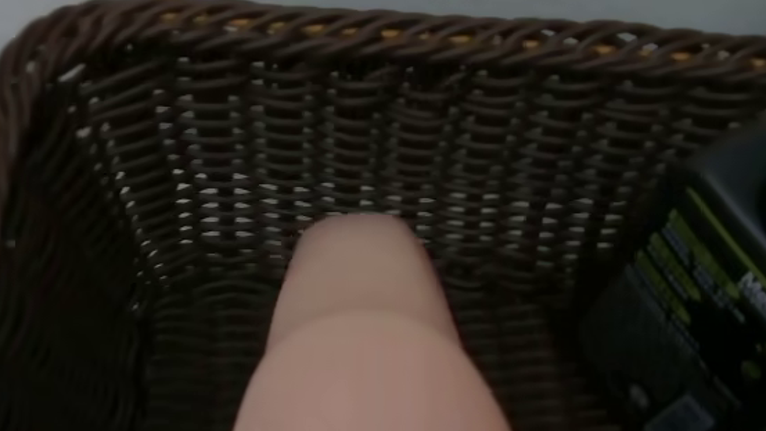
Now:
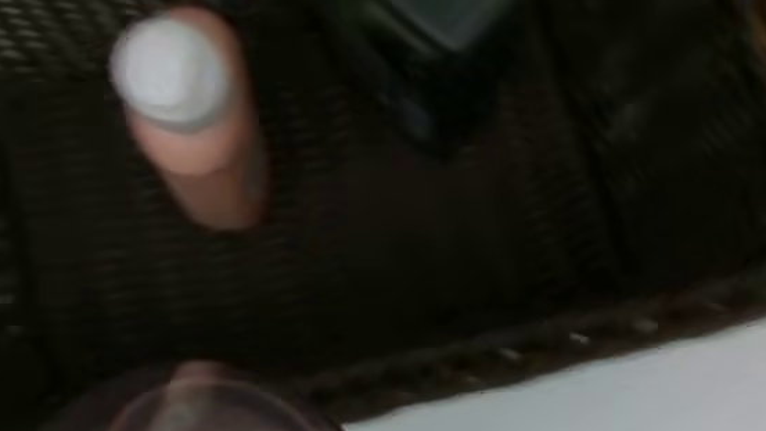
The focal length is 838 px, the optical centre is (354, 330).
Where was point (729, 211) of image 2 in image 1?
out of view
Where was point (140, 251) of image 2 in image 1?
out of view
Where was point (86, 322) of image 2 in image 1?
out of view
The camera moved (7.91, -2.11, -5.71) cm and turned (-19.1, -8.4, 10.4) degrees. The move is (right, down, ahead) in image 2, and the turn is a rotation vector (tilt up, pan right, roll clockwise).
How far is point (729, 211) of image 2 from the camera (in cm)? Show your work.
Same point in image 1: out of view, so can't triangulate
Depth: about 28.8 cm
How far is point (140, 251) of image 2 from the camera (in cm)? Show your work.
Same point in image 1: out of view, so can't triangulate
Depth: about 32.6 cm
